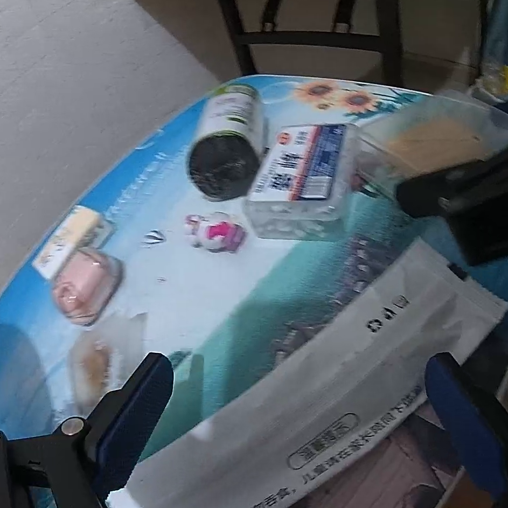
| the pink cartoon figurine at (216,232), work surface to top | 2.0cm. |
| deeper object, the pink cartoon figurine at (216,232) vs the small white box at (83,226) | The small white box. |
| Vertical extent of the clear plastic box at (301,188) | 2.5cm. |
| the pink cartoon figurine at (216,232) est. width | 2.1cm. |
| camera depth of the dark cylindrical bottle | 18.3cm. |
